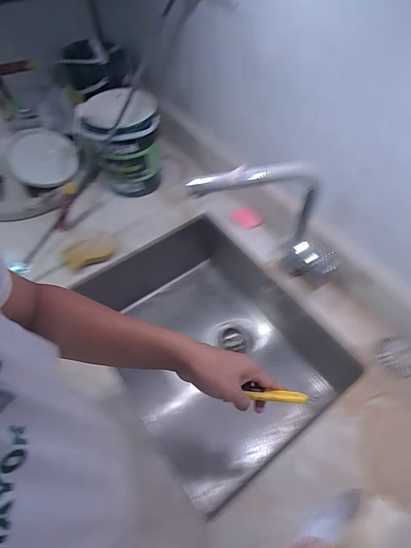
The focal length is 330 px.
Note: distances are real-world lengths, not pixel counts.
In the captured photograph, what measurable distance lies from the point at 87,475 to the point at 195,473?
0.473 meters

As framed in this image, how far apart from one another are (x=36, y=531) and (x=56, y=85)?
1179mm

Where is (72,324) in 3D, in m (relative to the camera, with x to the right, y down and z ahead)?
(-0.176, 0.067, 0.438)

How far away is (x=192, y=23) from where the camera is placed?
2.853 ft

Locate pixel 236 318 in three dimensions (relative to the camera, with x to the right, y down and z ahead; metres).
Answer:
(0.092, 0.131, 0.986)

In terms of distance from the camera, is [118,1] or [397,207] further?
[118,1]

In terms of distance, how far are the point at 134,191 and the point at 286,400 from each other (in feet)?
2.248

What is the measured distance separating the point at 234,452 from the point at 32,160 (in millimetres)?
909

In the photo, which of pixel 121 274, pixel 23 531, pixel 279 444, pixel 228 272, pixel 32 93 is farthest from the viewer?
pixel 32 93

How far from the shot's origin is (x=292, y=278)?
79.0 cm

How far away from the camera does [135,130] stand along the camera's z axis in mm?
769

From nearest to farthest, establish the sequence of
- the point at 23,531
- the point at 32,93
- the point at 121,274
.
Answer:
the point at 23,531
the point at 121,274
the point at 32,93

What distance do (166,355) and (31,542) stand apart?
230 mm

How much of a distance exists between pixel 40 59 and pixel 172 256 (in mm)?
709

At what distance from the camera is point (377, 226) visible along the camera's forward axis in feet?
2.263

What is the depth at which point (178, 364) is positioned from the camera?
0.449m

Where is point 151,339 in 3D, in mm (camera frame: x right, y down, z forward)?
(-73, 89, 446)

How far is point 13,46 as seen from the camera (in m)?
1.002

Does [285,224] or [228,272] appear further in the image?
[228,272]

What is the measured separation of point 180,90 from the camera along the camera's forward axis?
104.2 centimetres

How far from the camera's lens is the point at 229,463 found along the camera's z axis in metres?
0.746

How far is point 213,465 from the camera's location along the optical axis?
746mm

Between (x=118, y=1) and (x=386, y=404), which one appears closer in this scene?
(x=386, y=404)
